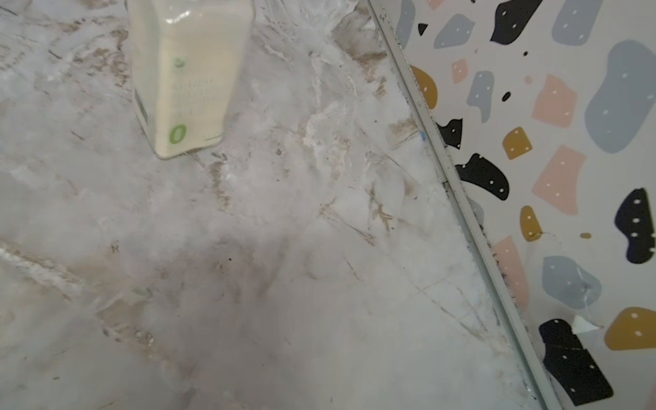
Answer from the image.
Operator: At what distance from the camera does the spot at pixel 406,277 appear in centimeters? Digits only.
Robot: 22.9
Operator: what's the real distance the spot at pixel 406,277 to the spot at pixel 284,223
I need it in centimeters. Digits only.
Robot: 8.3
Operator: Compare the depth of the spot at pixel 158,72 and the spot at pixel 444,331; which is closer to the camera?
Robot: spot at pixel 158,72
